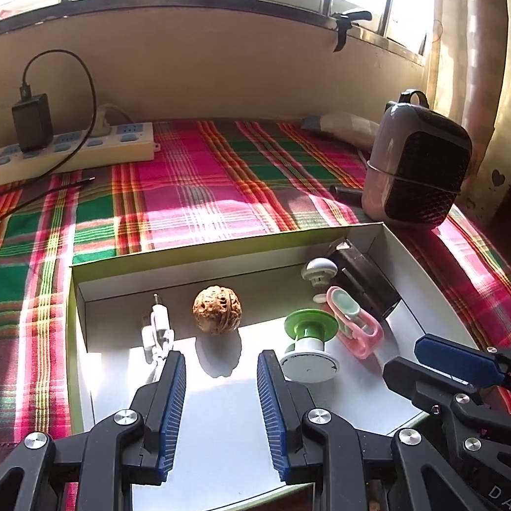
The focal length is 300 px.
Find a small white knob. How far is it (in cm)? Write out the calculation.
Pixel: (320, 272)
Endpoints: (311, 283), (329, 259)
Apparent size = sqrt((329 - 311)^2 + (283 - 259)^2) = 30 px
True size: about 2.1 cm
Distance from the camera = focal length * true size / apparent size = 300 * 2.1 / 30 = 21.0 cm
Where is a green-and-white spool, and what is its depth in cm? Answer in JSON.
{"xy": [310, 344], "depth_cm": 15.6}
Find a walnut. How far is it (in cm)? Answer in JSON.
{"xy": [217, 310], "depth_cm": 17.0}
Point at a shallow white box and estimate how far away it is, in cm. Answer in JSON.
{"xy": [383, 243], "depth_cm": 23.0}
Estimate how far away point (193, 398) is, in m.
0.157
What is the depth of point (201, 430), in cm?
14.6
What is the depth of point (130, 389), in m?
0.156
